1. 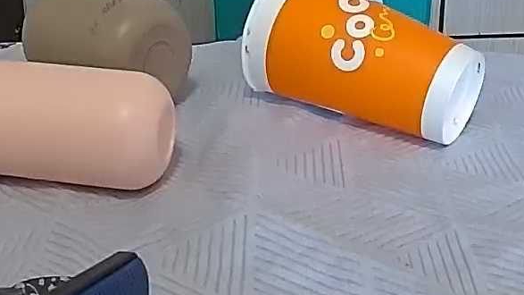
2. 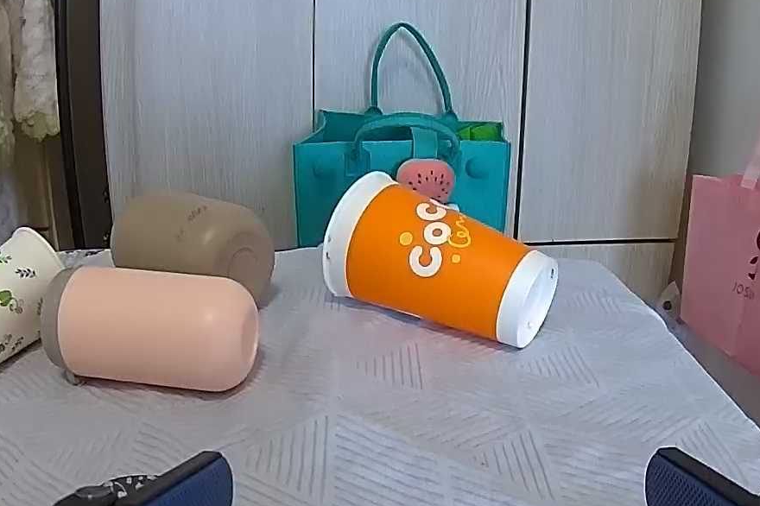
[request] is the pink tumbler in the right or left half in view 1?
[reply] left
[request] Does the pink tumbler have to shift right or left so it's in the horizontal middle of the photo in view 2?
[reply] right
